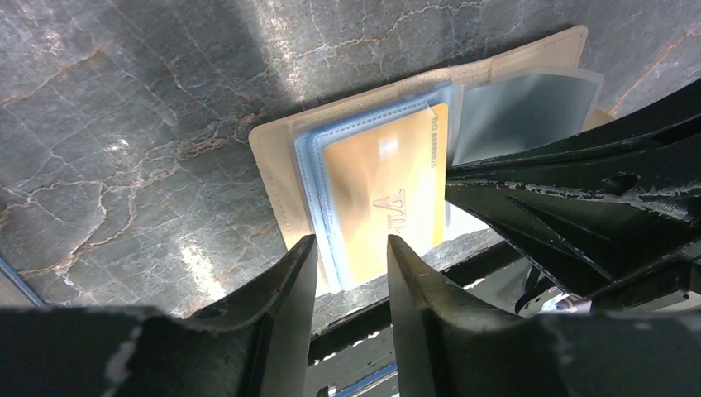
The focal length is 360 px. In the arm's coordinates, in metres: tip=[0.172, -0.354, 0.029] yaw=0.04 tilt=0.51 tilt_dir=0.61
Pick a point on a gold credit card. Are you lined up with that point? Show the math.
Gold credit card: pixel (385, 163)
Going straight down, the gripper lands at: (341, 228)
Error right in the picture: about 0.020 m
Error up in the picture: about 0.028 m
Picture right, in the arm's axes = (cos(yaw), sin(yaw)) = (cos(0.04), sin(0.04)) = (0.999, 0.040)
Picture up, in the arm's axes = (-sin(yaw), cos(yaw)) = (-0.040, 0.999)
Move = error right * picture right + error up * picture up = 0.020 * (0.999, 0.040) + 0.028 * (-0.040, 0.999) = (0.019, 0.029) m
Goal = tip + move = (0.172, -0.354) + (0.019, 0.029) = (0.191, -0.325) m
Distance to move = sqrt(0.019^2 + 0.029^2) = 0.035 m
Lined up (within 0.02 m)? 0.035 >= 0.02, so no
